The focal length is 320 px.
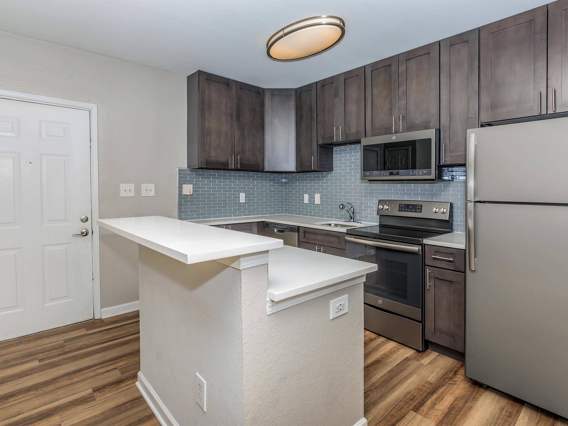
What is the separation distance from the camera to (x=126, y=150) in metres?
3.23

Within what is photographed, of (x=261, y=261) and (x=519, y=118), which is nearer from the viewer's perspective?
(x=261, y=261)

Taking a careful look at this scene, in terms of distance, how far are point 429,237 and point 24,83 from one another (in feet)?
11.6

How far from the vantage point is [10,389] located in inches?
80.4

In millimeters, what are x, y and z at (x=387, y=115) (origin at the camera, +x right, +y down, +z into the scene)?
(965, -908, 2994)

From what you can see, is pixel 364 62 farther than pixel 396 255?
Yes

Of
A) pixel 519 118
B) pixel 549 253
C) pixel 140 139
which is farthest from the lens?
pixel 140 139

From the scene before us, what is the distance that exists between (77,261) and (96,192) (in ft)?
2.20

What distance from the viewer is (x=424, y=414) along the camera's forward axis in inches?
72.2

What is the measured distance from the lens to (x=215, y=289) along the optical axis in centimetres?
125

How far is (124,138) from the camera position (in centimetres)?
320

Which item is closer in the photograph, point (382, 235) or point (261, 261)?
point (261, 261)

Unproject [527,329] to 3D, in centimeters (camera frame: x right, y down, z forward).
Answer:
(139, 67, 183)

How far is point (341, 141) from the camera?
11.3 feet

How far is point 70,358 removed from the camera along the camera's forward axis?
7.93 ft

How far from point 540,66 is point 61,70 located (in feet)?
12.3

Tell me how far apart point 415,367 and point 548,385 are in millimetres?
767

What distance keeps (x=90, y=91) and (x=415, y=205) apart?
3.25m

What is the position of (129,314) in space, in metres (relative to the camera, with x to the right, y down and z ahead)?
(-1.58, 1.03, 3.28)

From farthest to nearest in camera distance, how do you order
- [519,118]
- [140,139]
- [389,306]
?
[140,139]
[389,306]
[519,118]

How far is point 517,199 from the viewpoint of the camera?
183cm

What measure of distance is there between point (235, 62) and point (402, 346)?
119 inches

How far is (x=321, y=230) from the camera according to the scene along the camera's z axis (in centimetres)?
331
